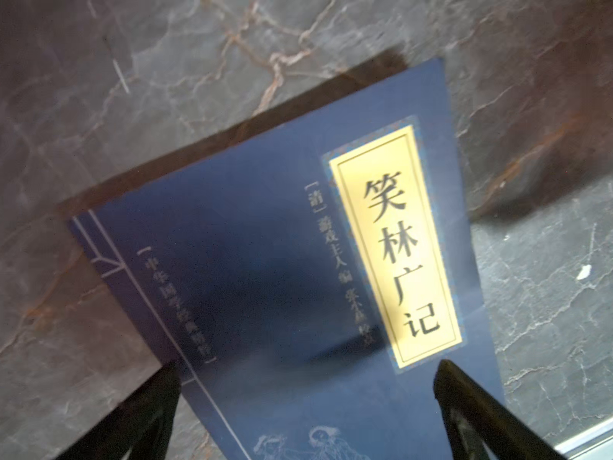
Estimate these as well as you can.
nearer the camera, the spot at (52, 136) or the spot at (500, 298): the spot at (52, 136)
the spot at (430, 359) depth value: 11.7 centimetres
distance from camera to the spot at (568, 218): 12.7 centimetres
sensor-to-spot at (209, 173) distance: 8.4 centimetres
